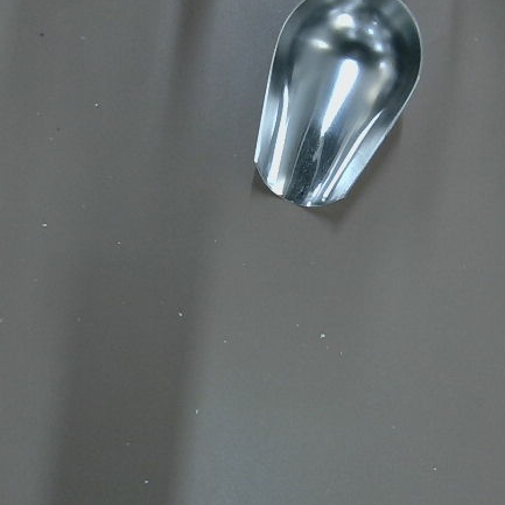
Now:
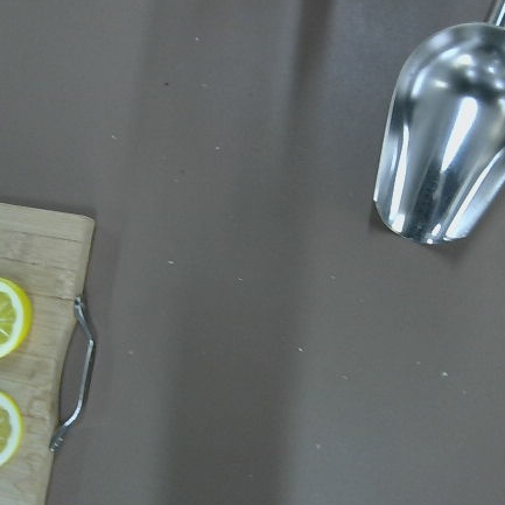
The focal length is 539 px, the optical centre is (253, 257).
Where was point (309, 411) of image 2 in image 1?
[189, 377]
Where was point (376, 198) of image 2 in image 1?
[256, 161]
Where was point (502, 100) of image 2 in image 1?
[381, 63]
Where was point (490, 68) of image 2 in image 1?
[370, 30]
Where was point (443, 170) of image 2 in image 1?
[323, 133]
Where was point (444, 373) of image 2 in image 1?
[323, 335]
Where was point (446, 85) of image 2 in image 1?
[327, 46]
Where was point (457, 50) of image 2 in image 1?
[339, 11]
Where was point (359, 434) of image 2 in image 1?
[239, 399]
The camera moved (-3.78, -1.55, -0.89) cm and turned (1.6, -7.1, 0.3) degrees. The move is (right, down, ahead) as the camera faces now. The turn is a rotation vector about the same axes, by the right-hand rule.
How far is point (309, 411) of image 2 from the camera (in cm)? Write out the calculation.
Match in image 1: (189, 377)
Lens distortion: small
Without the rotation = (189, 377) rotated by (-1.6, 7.1, -0.3) degrees = (257, 392)
Parallax in x = 257 − 309 = -52 px
Pixels from centre = 257 − 253 = 4 px
Depth = (focal length × move right − pixels from centre × move ahead) / parallax = (539 × (-3.78) − 4 × (-0.89)) / (-52) = (-2037.42 − (-3.56)) / (-52) = -2033.86 / (-52) = 39.1 cm
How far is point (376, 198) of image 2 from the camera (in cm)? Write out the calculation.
Match in image 1: (256, 161)
Lens distortion: small
Without the rotation = (256, 161) rotated by (-1.6, 7.1, -0.3) degrees = (323, 176)
Parallax in x = 323 − 376 = -53 px
Pixels from centre = 323 − 253 = 70 px
Depth = (focal length × move right − pixels from centre × move ahead) / parallax = (539 × (-3.78) − 70 × (-0.89)) / (-53) = (-2037.42 − (-62.3)) / (-53) = -1975.12 / (-53) = 37.3 cm
